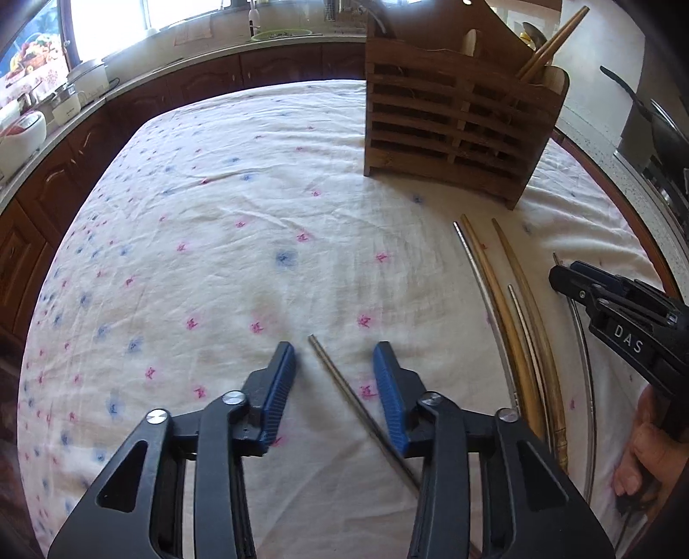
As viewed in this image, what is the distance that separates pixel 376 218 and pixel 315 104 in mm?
241

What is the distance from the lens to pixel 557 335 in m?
0.124

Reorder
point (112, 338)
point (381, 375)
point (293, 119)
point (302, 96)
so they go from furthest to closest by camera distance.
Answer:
point (302, 96)
point (293, 119)
point (112, 338)
point (381, 375)

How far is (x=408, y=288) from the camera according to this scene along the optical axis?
14.5 centimetres

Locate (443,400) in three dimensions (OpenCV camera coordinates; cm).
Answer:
(3.6, 3.7, 7.3)

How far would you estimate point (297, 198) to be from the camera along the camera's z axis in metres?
0.187

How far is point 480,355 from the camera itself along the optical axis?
0.121 meters

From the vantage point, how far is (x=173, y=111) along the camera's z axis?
343mm

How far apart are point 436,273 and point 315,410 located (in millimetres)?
102

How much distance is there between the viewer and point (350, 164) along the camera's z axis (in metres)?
0.214

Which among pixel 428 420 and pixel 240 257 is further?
pixel 240 257

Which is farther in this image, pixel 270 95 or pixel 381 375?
pixel 270 95

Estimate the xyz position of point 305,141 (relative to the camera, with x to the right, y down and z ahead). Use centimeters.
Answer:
(-2.6, -14.2, 24.0)

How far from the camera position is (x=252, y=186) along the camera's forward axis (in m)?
0.197

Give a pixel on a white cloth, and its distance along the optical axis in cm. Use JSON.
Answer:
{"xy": [224, 241], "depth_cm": 16.5}

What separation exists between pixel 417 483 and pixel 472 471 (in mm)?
29

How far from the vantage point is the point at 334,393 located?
0.374 feet

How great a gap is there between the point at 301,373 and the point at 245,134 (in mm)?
264
